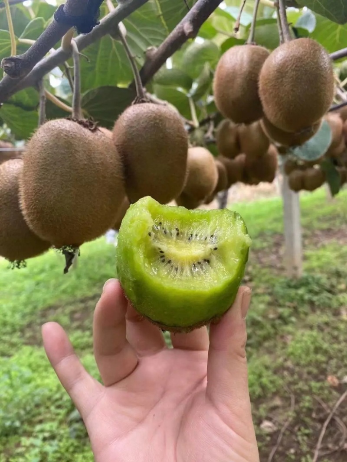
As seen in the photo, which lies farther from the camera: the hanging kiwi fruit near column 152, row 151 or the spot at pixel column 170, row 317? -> the hanging kiwi fruit near column 152, row 151
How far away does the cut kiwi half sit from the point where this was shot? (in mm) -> about 299 mm
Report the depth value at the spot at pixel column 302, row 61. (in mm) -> about 354 mm
